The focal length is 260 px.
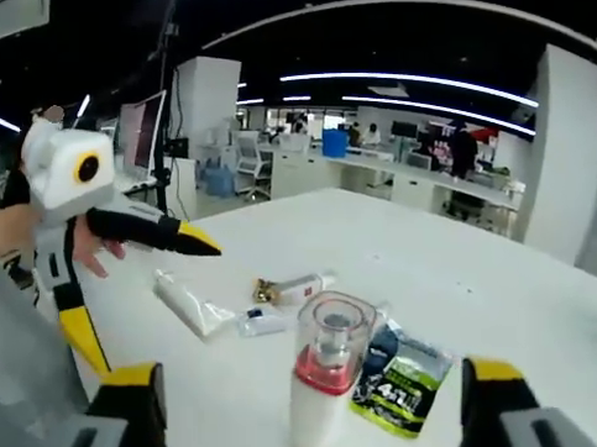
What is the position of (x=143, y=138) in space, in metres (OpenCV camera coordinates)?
(-0.452, -0.256, 0.635)

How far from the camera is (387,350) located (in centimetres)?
29.5

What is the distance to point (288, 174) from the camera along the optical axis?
121.97 inches

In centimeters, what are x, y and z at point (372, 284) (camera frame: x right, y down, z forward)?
(13.7, 11.2, 45.8)

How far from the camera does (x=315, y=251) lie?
0.581m

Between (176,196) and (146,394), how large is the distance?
6.986ft

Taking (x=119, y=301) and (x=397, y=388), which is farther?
(x=119, y=301)

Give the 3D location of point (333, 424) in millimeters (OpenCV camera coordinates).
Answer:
(23, 142, 143)

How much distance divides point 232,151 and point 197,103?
1.449 m

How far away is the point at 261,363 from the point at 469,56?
13.710 ft

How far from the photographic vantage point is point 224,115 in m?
4.502

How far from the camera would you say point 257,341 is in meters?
0.311

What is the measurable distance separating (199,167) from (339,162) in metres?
2.379

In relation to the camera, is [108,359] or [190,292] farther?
[190,292]

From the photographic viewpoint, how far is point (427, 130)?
424.2 cm

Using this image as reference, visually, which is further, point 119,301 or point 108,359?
point 119,301

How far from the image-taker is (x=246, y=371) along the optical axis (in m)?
0.262

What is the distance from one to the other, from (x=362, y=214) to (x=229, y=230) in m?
0.459

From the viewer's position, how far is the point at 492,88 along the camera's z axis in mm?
2976

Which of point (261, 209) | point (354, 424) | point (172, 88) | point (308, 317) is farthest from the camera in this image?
point (172, 88)

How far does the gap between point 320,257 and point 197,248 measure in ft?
1.172

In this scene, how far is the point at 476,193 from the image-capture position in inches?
76.97

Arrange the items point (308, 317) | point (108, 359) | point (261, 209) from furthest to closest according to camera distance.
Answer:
point (261, 209)
point (108, 359)
point (308, 317)
